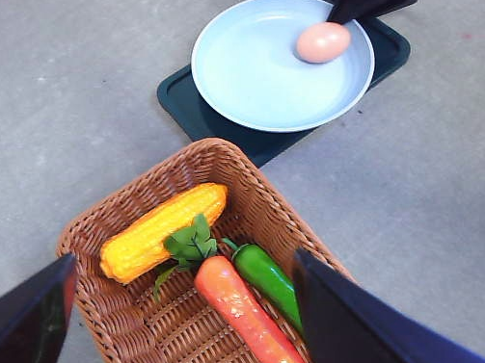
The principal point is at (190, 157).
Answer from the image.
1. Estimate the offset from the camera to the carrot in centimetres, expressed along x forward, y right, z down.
[37.3, 2.5, 10.8]
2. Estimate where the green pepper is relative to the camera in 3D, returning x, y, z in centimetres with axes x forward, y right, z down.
[38.2, 5.5, 9.3]
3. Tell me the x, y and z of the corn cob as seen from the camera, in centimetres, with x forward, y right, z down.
[38.8, -5.2, 8.4]
